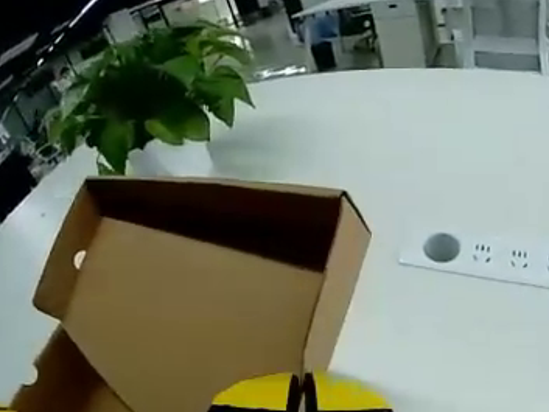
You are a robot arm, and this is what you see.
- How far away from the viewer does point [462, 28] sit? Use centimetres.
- approximately 142.9 centimetres
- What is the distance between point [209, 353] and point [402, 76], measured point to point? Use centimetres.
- approximately 76.4 centimetres
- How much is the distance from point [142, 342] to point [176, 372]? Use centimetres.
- approximately 4.2 centimetres
